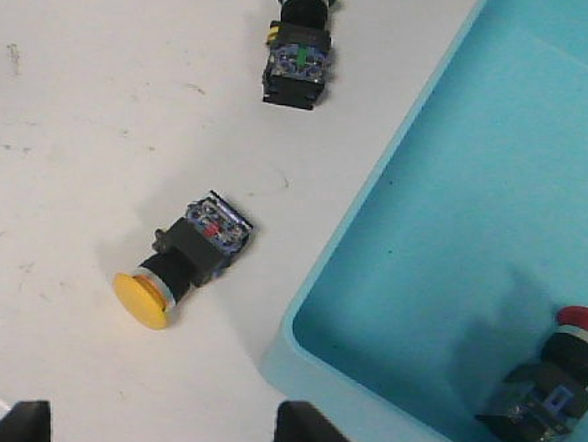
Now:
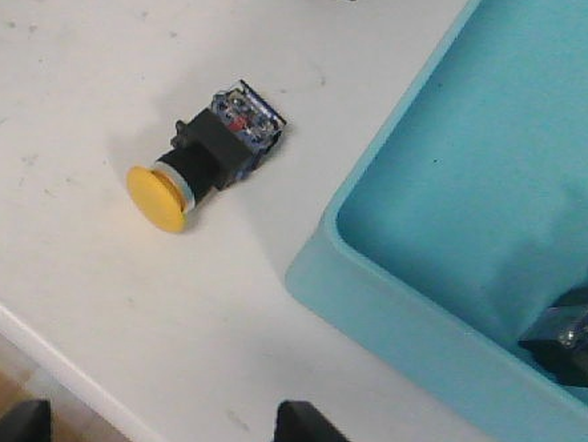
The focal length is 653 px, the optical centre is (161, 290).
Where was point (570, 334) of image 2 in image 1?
[517, 409]
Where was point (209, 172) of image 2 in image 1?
[187, 273]
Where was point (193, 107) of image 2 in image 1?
[171, 215]
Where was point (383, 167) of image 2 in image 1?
[344, 259]
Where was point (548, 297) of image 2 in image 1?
[500, 373]
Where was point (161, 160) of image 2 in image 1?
[143, 266]
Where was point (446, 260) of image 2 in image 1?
[406, 342]
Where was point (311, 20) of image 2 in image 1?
[273, 131]
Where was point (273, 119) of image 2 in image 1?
[241, 224]
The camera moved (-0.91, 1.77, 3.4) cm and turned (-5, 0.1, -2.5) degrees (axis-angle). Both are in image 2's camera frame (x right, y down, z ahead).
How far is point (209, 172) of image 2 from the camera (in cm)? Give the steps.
Match in image 1: (187, 273)
Lens distortion: small
Corrected for the turn = (187, 273) rotated by (5, -0.1, 2.5) degrees = (188, 217)
Parallax in y = 217 − 172 = 45 px
Pixels from centre = 217 − 290 = -73 px
Depth = (focal length × move down − pixels from centre × move ahead) / parallax = (653 × 1.77 − (-73) × 3.4) / 45 = (1155.81 − (-248.2)) / 45 = 1404.01 / 45 = 31.2 cm
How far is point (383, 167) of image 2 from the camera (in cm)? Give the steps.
Match in image 1: (344, 259)
Lens distortion: small
Corrected for the turn = (344, 259) rotated by (5, -0.1, 2.5) degrees = (347, 210)
Parallax in y = 210 − 167 = 43 px
Pixels from centre = 210 − 290 = -80 px
Depth = (focal length × move down − pixels from centre × move ahead) / parallax = (653 × 1.77 − (-80) × 3.4) / 43 = (1155.81 − (-272)) / 43 = 1427.81 / 43 = 33.2 cm
